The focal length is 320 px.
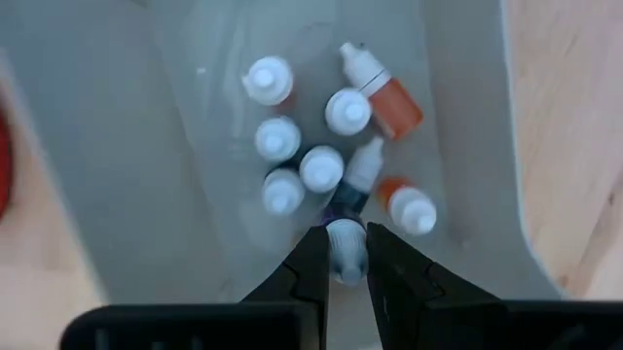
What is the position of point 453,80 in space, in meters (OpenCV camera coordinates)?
(0.063, -0.044, 0.141)

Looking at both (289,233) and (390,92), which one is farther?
(289,233)

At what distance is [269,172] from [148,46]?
81 millimetres

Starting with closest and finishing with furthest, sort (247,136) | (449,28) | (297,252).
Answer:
1. (297,252)
2. (449,28)
3. (247,136)

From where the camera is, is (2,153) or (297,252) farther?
(2,153)

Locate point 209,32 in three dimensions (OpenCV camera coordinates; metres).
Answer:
(-0.050, -0.070, 0.150)

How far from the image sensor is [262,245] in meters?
0.173

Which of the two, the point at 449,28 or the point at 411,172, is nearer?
the point at 449,28

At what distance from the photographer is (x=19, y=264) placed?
0.583 ft

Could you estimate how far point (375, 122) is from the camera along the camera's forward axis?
0.159 meters

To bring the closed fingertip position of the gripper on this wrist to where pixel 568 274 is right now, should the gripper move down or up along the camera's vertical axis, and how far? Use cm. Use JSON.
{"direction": "down", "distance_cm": 3.9}

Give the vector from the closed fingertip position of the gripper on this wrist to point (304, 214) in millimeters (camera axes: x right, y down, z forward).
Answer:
(-15, 0, 59)

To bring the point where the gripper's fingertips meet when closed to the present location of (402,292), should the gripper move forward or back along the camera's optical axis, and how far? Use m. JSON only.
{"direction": "back", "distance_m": 0.042}

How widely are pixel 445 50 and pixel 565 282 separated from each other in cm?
15.9

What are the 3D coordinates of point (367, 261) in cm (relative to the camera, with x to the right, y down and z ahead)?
(1.6, 2.5, 9.4)

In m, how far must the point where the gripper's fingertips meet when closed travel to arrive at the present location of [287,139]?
0.051

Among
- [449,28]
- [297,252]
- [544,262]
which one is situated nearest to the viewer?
[297,252]

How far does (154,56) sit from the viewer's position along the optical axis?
0.146 meters

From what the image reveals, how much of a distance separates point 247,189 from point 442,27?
4.76 inches

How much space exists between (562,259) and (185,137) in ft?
0.734

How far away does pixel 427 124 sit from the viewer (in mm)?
162

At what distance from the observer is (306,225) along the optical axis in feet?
0.557

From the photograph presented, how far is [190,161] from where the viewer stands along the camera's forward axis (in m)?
0.160

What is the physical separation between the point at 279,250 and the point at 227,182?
0.047 m

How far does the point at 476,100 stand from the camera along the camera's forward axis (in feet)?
0.427

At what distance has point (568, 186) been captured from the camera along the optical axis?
17.4 centimetres

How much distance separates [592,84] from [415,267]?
0.166m
